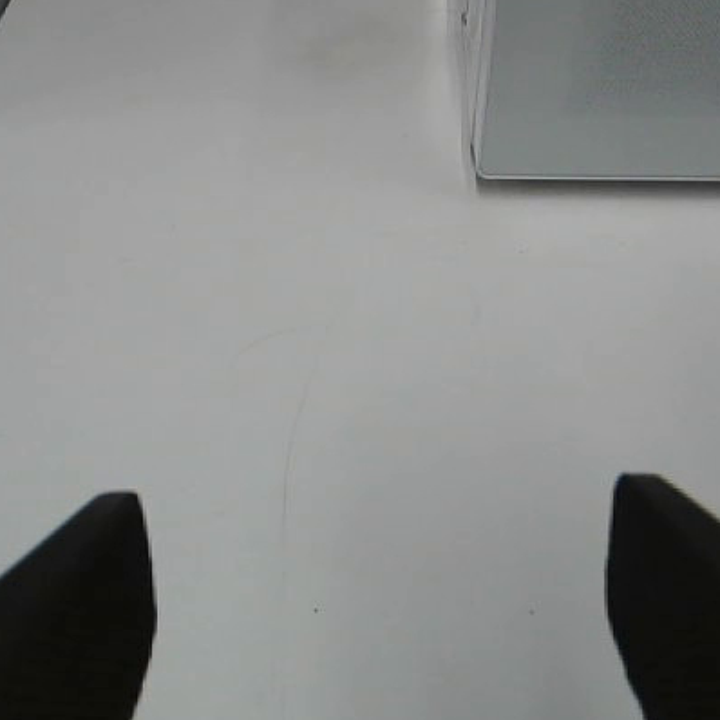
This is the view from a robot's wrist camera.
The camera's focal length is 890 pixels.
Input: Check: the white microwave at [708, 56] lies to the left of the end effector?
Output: no
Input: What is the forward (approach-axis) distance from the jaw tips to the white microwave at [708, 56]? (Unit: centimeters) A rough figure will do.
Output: 37 cm
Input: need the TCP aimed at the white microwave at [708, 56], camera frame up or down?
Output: up
